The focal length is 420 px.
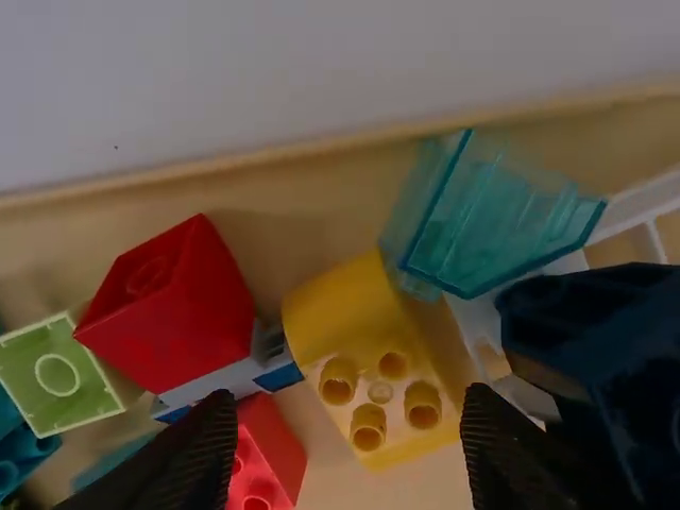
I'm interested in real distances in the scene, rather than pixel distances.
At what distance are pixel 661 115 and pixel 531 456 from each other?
0.092 m

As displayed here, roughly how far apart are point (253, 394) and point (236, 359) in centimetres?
2.4

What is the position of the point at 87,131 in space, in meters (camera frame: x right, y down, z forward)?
(-0.077, -0.038, 0.121)

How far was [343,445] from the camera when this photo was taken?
0.139m

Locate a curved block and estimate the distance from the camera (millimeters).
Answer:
(339,308), 109 millimeters

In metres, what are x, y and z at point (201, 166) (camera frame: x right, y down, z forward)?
(-0.040, -0.025, 0.113)

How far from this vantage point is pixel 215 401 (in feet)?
0.272

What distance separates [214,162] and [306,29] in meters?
0.043

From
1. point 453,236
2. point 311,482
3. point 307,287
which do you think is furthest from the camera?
point 311,482

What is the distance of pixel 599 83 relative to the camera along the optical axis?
0.335ft

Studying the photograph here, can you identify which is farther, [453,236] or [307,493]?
[307,493]

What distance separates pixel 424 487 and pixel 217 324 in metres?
0.092

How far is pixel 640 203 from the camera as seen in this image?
0.098 m

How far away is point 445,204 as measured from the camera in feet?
0.316

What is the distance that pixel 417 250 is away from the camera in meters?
0.099

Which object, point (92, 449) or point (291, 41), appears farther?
point (92, 449)

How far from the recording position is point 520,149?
0.108 m

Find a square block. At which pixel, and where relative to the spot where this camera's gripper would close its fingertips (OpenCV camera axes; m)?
(57, 373), offset (-0.084, -0.001, 0.023)

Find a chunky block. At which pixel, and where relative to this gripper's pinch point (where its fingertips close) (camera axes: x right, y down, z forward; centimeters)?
(174, 313), offset (-4.3, -2.1, 0.6)

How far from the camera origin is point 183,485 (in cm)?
6.6
